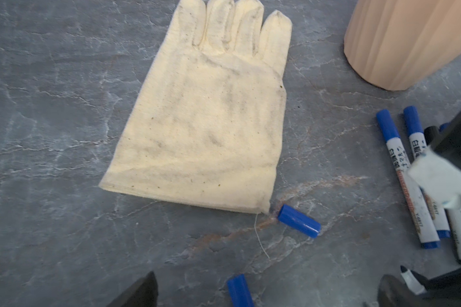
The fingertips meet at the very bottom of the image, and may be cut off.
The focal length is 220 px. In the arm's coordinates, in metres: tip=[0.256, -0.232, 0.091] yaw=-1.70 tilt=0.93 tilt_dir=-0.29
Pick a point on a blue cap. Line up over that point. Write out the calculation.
Blue cap: at (244, 305)
Going straight down, the gripper lands at: (238, 287)
Offset right in the picture: about 0.004 m
Offset up in the picture: about -0.011 m
Picture right, in the arm's axes = (cos(yaw), sin(yaw)) = (cos(-1.70), sin(-1.70)) = (-0.129, -0.992)
Picture up, in the arm's axes = (-sin(yaw), cos(yaw)) = (0.992, -0.129)
Move = offset right * picture right + offset up * picture up = 0.004 * (-0.129, -0.992) + (-0.011) * (0.992, -0.129) = (-0.011, -0.003) m
Goal = tip + move = (0.256, -0.232) + (-0.011, -0.003) = (0.245, -0.235) m
Length of the move = sqrt((-0.011)^2 + (-0.003)^2) = 0.011 m
Lined up already (within 0.02 m)? 0.011 < 0.02, so yes
